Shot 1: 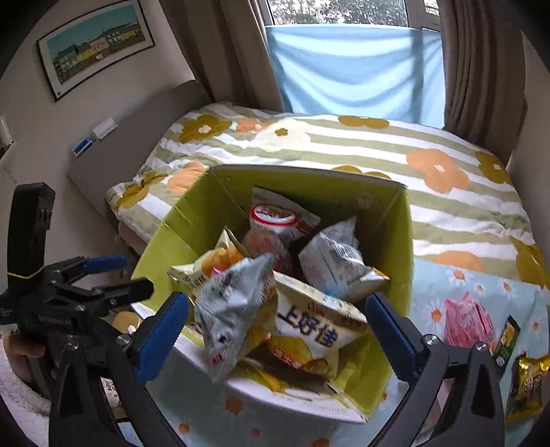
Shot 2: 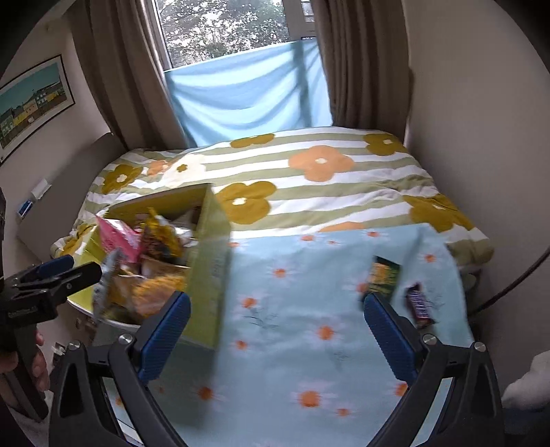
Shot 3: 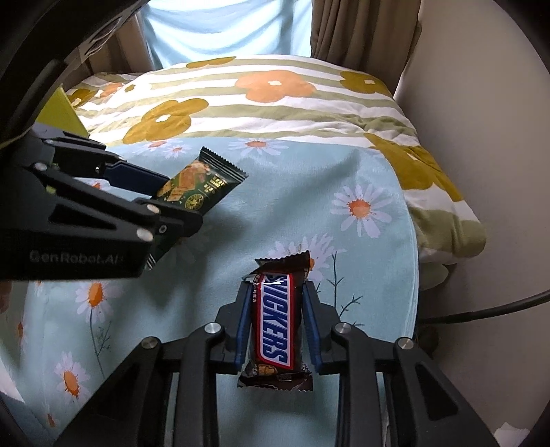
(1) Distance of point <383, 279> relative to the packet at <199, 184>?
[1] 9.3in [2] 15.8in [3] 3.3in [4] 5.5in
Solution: 4
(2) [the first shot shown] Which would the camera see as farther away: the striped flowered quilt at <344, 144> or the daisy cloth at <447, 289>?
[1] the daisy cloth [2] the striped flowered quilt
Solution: 2
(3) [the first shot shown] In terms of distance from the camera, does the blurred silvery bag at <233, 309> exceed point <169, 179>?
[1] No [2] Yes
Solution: 1
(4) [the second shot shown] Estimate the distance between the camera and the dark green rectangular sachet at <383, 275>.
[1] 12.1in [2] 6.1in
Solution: 1
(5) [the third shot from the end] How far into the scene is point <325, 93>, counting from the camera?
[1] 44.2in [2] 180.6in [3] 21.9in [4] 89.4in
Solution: 1
